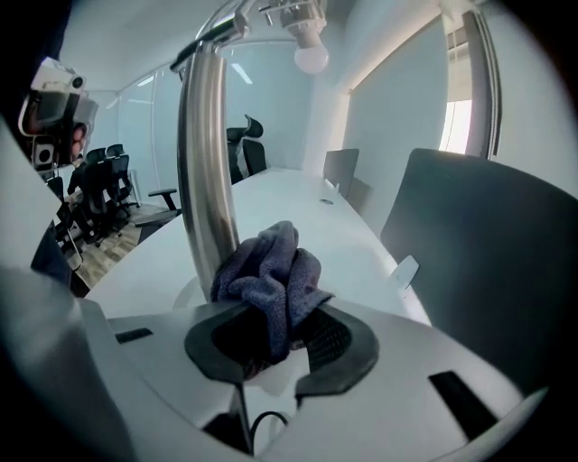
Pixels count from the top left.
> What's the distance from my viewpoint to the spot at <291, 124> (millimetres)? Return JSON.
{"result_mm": 1316}
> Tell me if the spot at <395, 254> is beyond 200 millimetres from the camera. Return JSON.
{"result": true}
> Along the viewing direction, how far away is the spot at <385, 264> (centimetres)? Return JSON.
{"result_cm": 27.8}
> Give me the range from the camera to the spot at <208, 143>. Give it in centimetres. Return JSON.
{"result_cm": 7.0}
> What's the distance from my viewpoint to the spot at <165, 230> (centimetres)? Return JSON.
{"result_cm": 28.8}
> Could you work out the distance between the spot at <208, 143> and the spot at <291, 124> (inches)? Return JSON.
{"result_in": 65.9}
